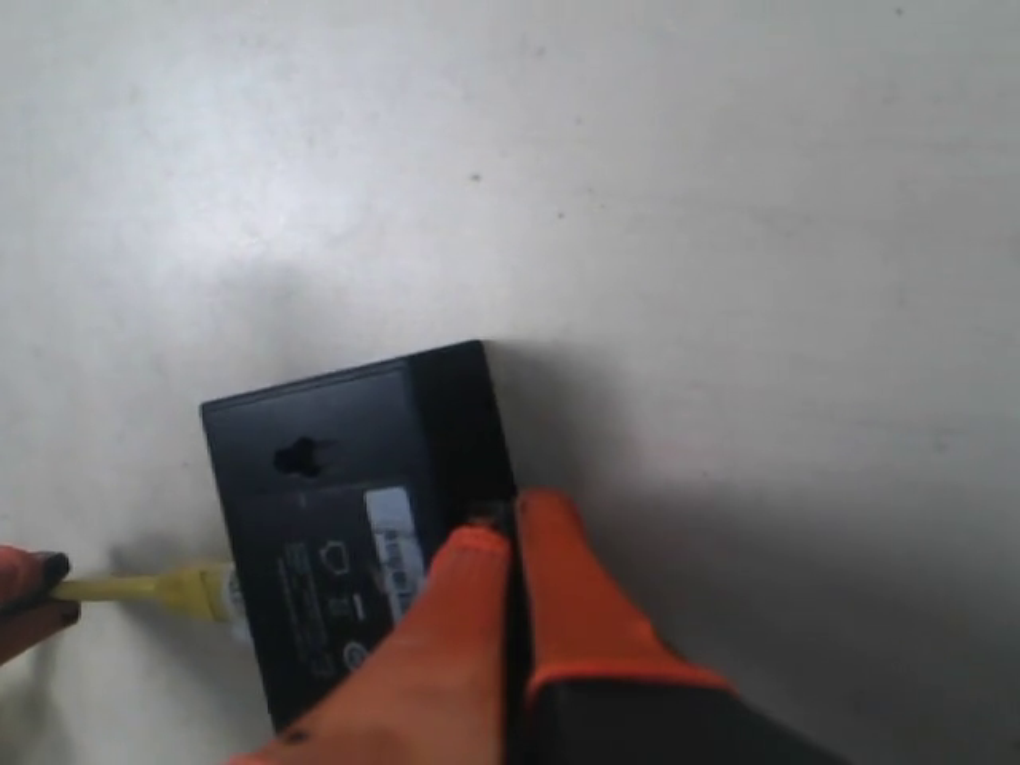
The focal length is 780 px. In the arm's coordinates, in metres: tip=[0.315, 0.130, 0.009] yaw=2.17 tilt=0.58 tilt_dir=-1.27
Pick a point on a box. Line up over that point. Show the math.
Box: pixel (337, 510)
Spot straight below the gripper: (596, 506)
Gap right in the picture ≈ -0.029 m
Gap up in the picture ≈ 0.005 m
Picture right, in the arm's axes = (cos(yaw), sin(yaw)) = (cos(2.17), sin(2.17)) = (-0.564, 0.826)
Picture up, in the arm's axes = (-sin(yaw), cos(yaw)) = (-0.826, -0.564)
Move = gap right × picture right + gap up × picture up = -0.029 × (-0.564, 0.826) + 0.005 × (-0.826, -0.564) = (0.012, -0.027) m
New position = tip + move = (0.315, 0.130) + (0.012, -0.027) = (0.327, 0.103) m
Length of the move = √(0.012² + (-0.027)²) = 0.030 m
Lined up before moving (within 0.02 m)? 0.030 ≥ 0.02, so no
